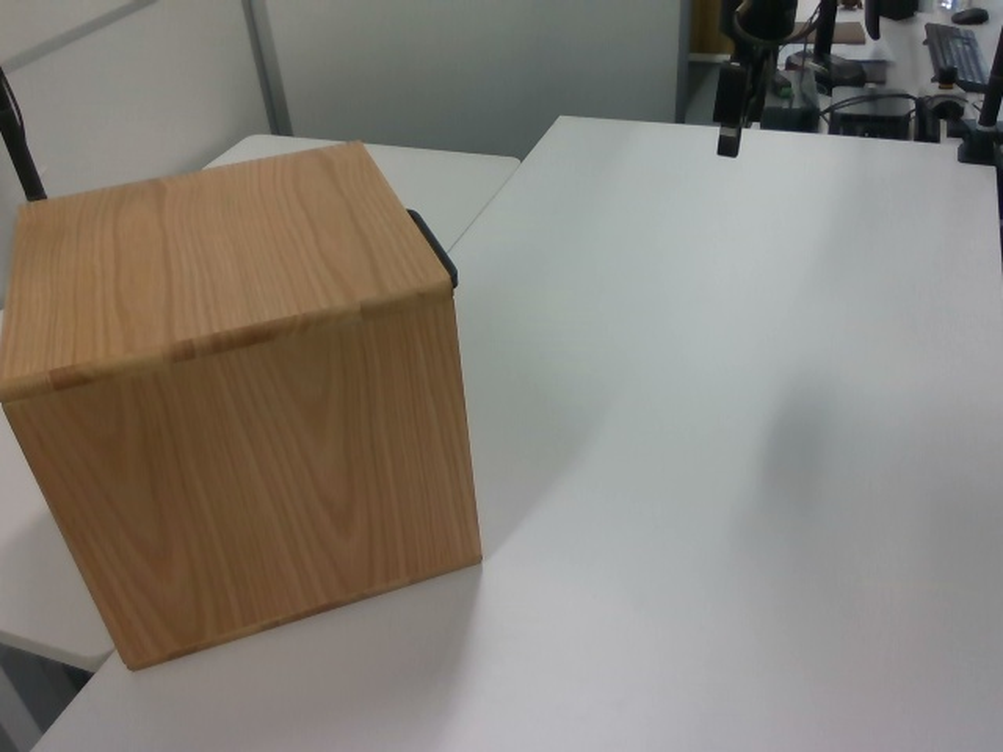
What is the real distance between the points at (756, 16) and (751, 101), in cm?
8.3
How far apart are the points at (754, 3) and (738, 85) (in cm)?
7.8
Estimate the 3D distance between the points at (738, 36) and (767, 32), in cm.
2.7
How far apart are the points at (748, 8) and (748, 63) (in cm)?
5.2
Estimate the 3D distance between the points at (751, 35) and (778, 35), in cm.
2.6
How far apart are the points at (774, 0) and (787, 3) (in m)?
0.01
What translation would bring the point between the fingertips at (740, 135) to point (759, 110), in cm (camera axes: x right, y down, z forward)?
2.5, -3.2, 1.9
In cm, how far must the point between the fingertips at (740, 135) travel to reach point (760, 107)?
4.7
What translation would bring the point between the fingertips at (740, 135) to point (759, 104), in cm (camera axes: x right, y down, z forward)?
2.4, -3.8, 1.5
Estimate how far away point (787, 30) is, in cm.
93.3
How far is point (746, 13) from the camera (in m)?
0.92
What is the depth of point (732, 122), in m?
0.95
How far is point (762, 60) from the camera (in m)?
0.96
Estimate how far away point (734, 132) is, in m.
0.97
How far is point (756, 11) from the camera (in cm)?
91.5
